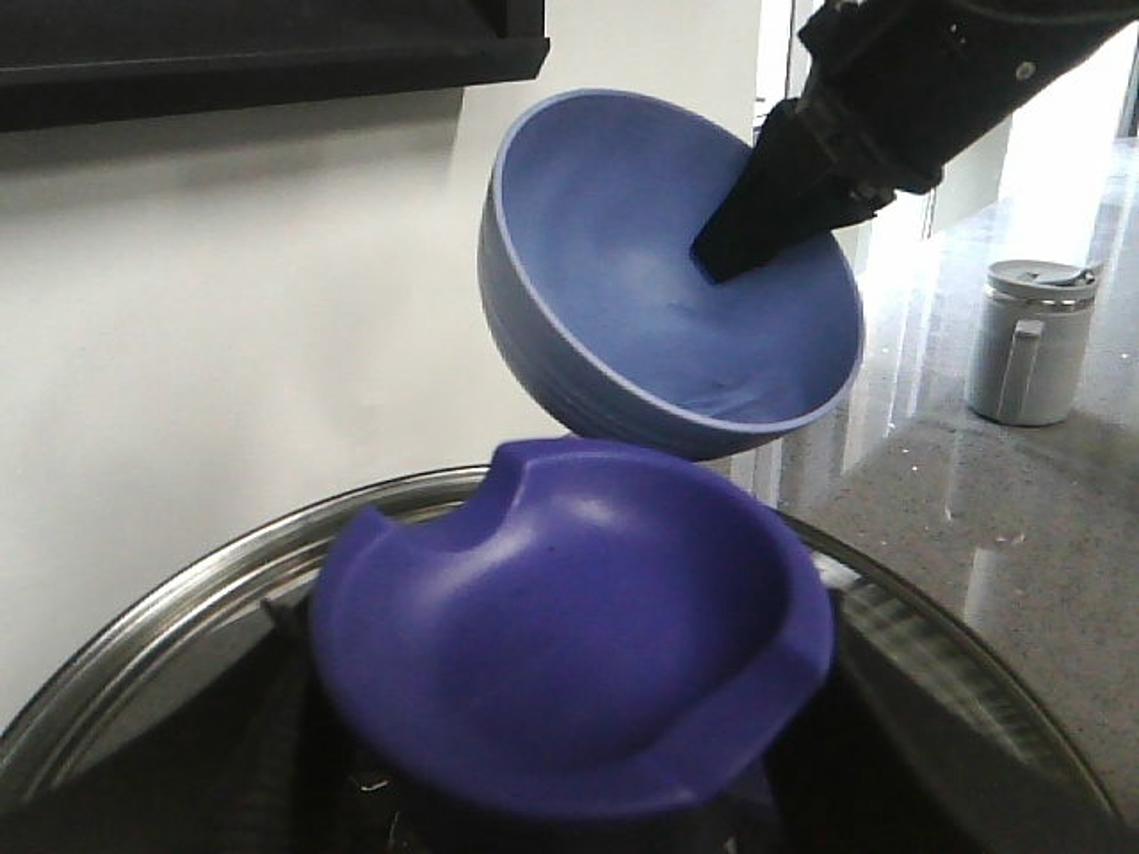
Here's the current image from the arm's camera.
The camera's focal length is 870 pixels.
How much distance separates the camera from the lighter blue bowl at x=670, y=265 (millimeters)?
That's 353 millimeters.

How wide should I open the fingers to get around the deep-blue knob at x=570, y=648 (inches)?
It's about 1.9 inches across.

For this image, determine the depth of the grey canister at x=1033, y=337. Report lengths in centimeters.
The grey canister at x=1033, y=337 sits about 70.5 centimeters away.

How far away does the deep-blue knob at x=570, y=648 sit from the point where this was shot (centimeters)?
It's roughly 8.9 centimeters from the lens.

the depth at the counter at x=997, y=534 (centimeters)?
61.0 centimeters.

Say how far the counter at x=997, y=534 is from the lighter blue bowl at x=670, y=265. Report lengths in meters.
Looks like 0.391 meters.

